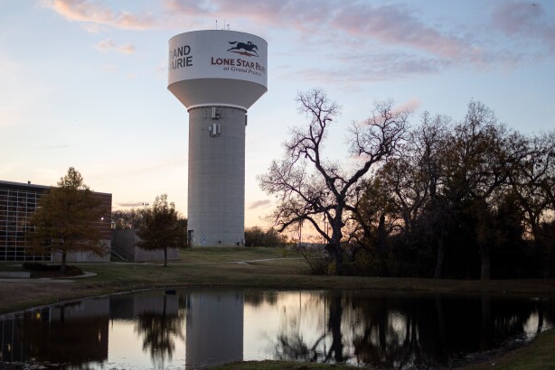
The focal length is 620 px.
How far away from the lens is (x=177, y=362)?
56.6 feet

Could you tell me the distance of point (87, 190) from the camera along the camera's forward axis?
4466 cm

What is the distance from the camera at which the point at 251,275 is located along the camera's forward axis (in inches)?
1927

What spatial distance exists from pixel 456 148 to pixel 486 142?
84.4 inches

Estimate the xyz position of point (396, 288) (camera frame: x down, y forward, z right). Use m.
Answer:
(7.01, 41.95, 8.05)

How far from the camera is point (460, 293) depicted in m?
39.5

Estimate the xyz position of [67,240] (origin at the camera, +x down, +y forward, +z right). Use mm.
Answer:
(3830, 42569, -14485)

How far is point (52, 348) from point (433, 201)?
31152 millimetres

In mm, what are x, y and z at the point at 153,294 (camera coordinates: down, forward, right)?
(6685, 37657, -7568)

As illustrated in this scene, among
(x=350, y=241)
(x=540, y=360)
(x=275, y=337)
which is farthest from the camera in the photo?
(x=350, y=241)

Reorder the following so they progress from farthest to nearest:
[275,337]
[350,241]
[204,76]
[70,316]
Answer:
[204,76], [350,241], [70,316], [275,337]

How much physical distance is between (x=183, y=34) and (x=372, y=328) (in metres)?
60.5

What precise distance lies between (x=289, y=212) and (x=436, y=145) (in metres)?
12.3

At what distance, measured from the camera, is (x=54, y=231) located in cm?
4203

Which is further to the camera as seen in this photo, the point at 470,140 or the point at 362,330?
the point at 470,140

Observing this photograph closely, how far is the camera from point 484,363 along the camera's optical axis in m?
16.3

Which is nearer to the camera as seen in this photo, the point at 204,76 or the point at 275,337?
the point at 275,337

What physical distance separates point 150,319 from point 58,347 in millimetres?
7328

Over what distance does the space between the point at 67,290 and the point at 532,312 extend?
80.4 ft

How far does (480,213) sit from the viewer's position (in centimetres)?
4196

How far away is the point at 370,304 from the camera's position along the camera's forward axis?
3265 cm

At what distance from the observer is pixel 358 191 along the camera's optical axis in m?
49.2

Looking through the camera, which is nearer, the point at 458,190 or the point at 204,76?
the point at 458,190
